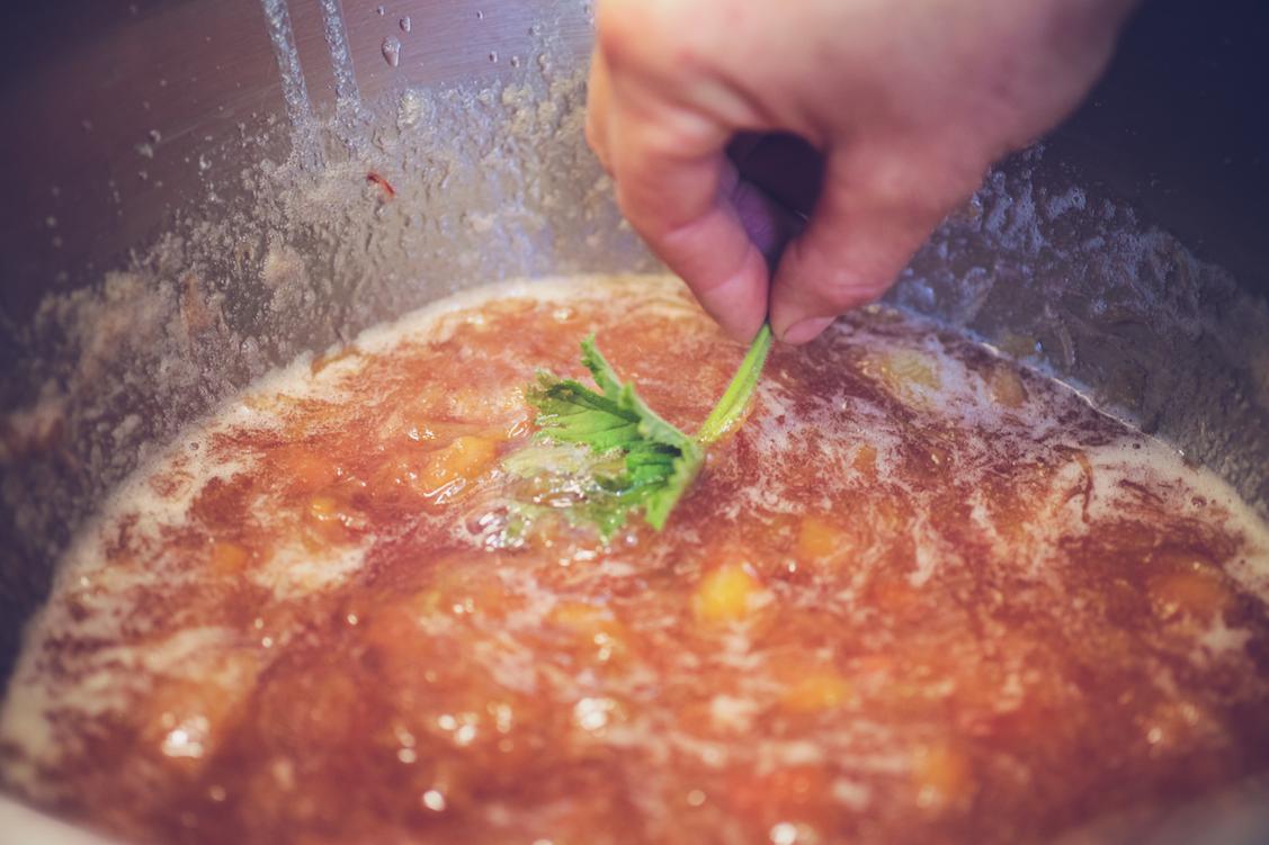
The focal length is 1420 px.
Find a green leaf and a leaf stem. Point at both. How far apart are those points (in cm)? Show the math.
Green leaf: at (626, 441), depth ≈ 35.6 cm
Leaf stem: at (738, 390), depth ≈ 37.5 cm
Difference in the image plane ≈ 3.2 cm
Depth difference = 37.5 − 35.6 = 1.9 cm
Total distance = √(difference in the image plane² + depth difference²) = √(3.2² + 1.9²) = 3.7 cm
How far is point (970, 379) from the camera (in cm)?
42.2
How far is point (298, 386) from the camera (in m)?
0.416
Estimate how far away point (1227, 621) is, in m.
0.335
